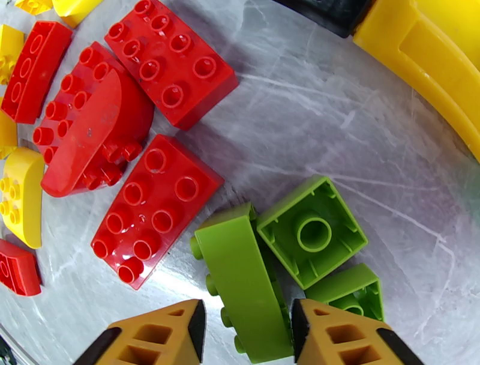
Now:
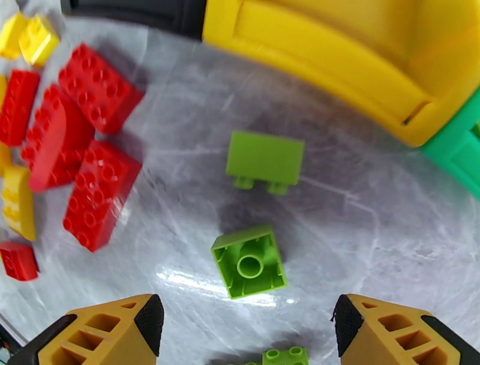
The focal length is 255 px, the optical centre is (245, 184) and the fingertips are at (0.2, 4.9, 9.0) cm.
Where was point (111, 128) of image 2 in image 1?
[189, 122]
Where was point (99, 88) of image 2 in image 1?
[182, 61]
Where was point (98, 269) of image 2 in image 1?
[131, 301]
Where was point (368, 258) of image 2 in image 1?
[438, 298]
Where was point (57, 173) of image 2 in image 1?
[90, 173]
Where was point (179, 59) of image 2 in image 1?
[290, 50]
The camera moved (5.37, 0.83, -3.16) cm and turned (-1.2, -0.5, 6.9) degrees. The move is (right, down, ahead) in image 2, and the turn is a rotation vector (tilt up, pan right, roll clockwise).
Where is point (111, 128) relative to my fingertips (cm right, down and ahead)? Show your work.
Match in image 1: (189, 122)
Lens distortion: too large to triangulate
Depth ~ 13.3 cm
Right of the camera ~ -8.0 cm
Down from the camera ~ -3.3 cm
From the fingertips = (right, down, depth) - fingertips = (-8.0, -3.3, 13.3) - (0.2, 4.9, 9.0) = (-8.2, -8.2, 4.3) cm
Between the fingers? no
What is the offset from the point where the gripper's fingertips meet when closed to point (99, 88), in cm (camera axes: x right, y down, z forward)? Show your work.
Match in image 1: (182, 61)
Lens distortion: too large to triangulate
Depth ~ 12.0 cm
Right of the camera ~ -8.5 cm
Down from the camera ~ -5.5 cm
From the fingertips = (right, down, depth) - fingertips = (-8.5, -5.5, 12.0) - (0.2, 4.9, 9.0) = (-8.7, -10.4, 3.0) cm
Between the fingers? no
